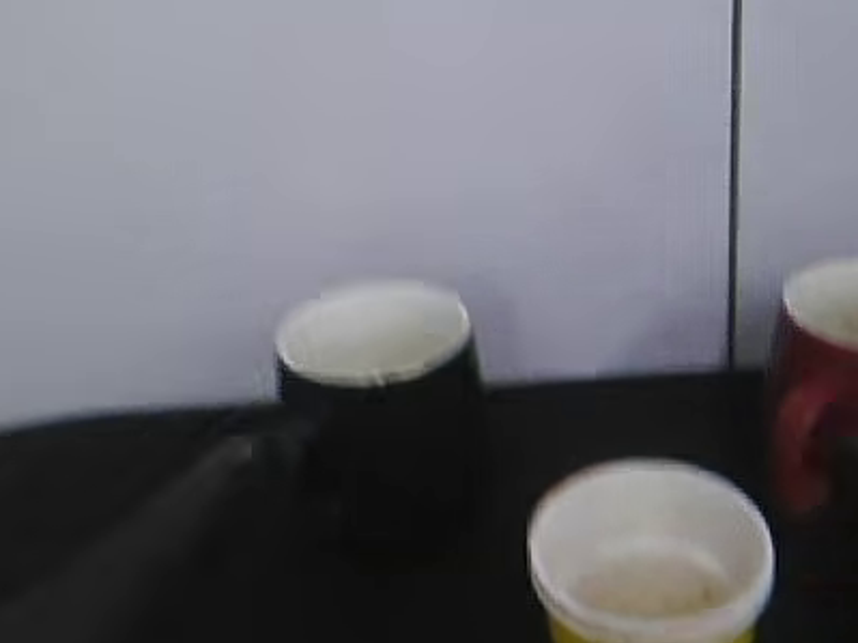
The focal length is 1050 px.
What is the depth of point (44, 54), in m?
0.502
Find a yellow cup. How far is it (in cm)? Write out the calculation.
Position in the image: (654, 639)
Edges: (547, 619), (758, 619)
Apparent span = 758 - 547 = 211 px
Real span ~ 5.8 cm
Depth = focal length * real span / apparent span = 1050 * 5.8 / 211 = 28.9 cm
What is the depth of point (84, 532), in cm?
47.3
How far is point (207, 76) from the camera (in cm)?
50.9
